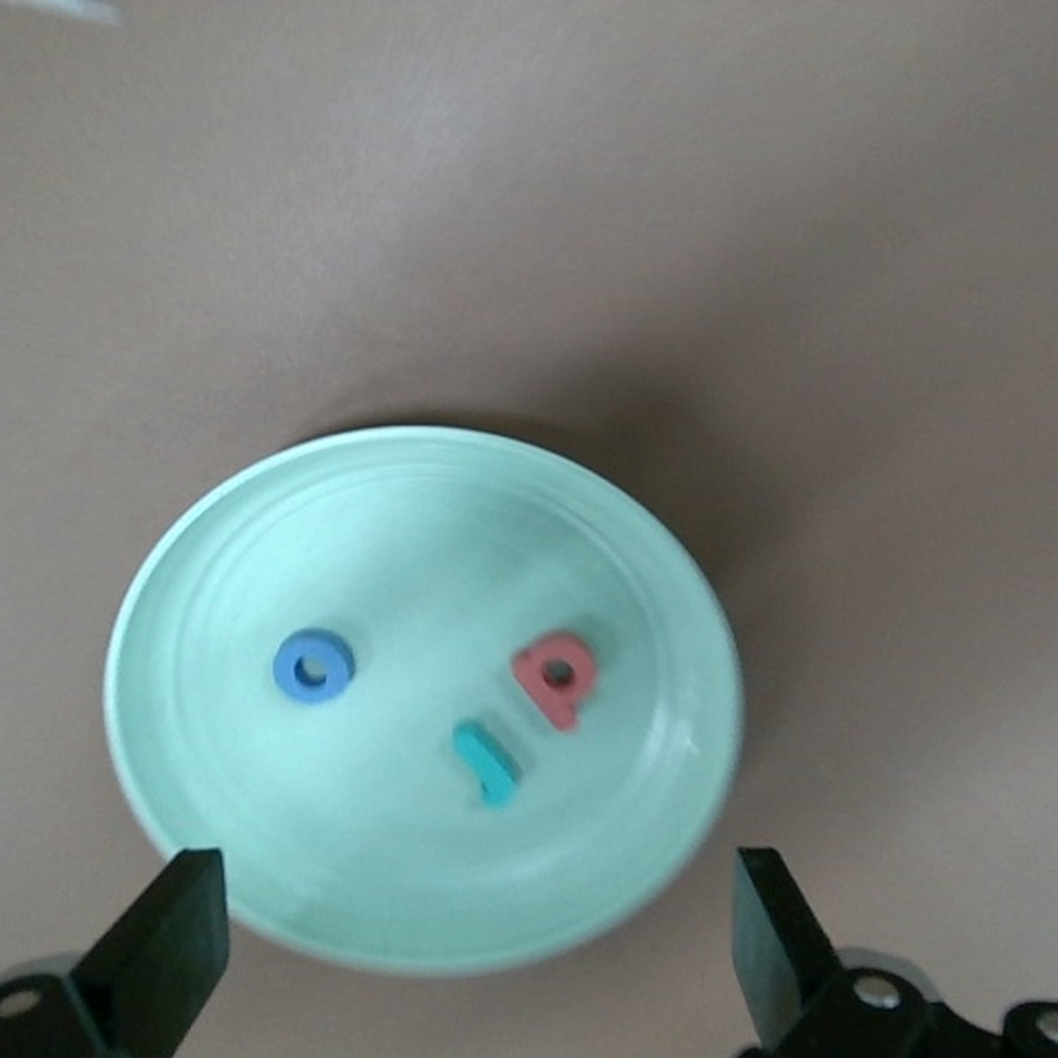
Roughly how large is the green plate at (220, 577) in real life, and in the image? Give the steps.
Physical span ≈ 19.6 cm
Opposite edges: (103, 702), (741, 702)
Span in the image = 741 − 103 = 638 px
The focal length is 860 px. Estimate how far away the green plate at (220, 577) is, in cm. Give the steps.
Distance = focal length × physical span ÷ span in the image = 860 × 19.6 ÷ 638 = 26.4 cm
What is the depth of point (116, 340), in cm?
25.1
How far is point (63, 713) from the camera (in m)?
0.291
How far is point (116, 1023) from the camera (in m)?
0.111
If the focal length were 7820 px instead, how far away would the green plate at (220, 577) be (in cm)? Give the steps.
Distance = focal length × physical span ÷ span in the image = 7820 × 19.6 ÷ 638 = 240.2 cm
